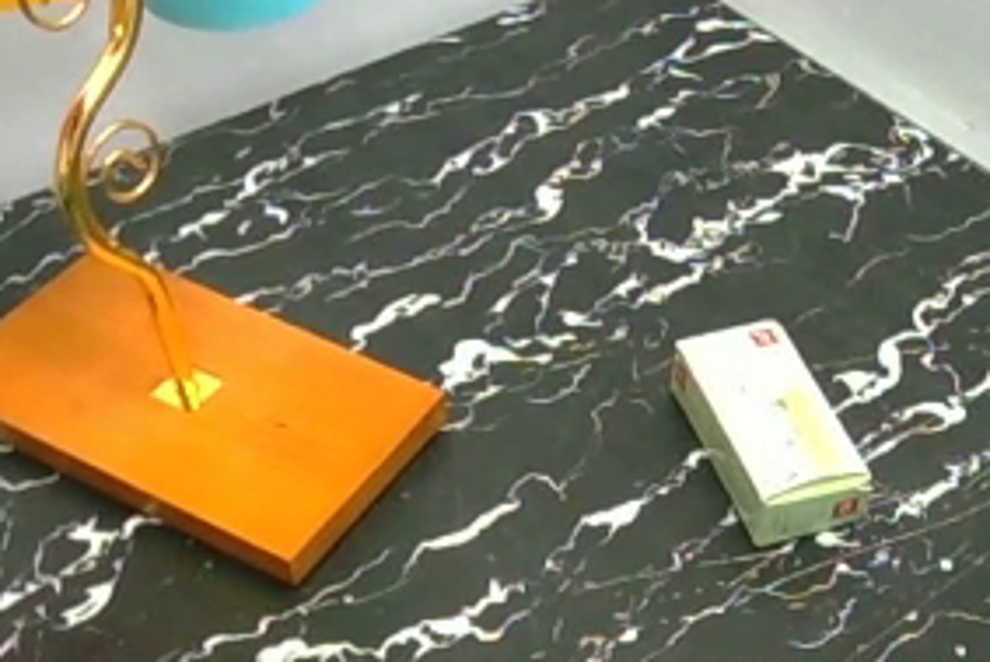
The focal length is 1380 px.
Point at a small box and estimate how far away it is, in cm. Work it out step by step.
Position in the image: (778, 443)
Edges: (716, 457), (824, 400)
Apparent size = sqrt((824 - 716)^2 + (457 - 400)^2) = 122 px
Physical size: about 5.8 cm
Distance = focal length * physical size / apparent size = 1380 * 5.8 / 122 = 65.6 cm
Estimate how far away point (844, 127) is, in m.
0.86
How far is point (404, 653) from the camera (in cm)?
58.4
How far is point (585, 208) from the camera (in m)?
0.79
